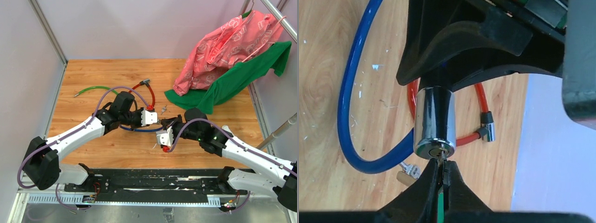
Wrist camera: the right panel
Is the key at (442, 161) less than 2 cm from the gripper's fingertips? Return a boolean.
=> True
